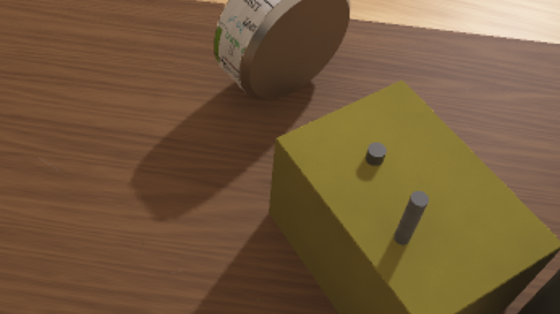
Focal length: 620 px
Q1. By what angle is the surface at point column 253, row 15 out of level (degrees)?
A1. 42

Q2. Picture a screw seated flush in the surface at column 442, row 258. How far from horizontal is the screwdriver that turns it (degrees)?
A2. 90

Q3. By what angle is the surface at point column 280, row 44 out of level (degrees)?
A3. 90

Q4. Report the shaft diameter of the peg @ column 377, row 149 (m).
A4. 0.008

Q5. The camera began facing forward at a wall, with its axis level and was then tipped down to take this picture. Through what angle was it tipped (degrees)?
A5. 54

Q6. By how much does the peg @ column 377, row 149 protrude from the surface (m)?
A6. 0.007

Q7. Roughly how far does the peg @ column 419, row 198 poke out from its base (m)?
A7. 0.032

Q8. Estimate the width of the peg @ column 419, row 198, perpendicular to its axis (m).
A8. 0.007

